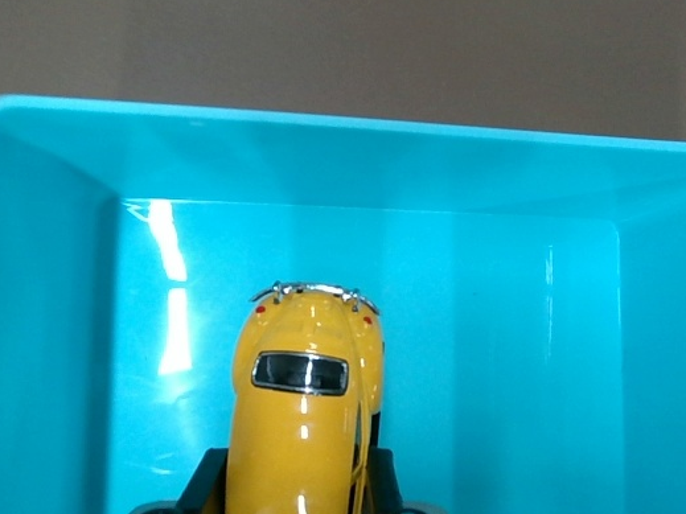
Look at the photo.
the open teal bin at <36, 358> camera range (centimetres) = 19.7
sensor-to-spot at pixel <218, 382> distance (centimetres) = 26.4
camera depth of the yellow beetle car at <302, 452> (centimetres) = 13.7
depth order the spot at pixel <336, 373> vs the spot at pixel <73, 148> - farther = spot at pixel <73, 148>
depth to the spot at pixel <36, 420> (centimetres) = 19.7
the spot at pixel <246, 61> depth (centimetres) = 29.1
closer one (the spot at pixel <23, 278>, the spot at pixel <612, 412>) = spot at pixel <23, 278>
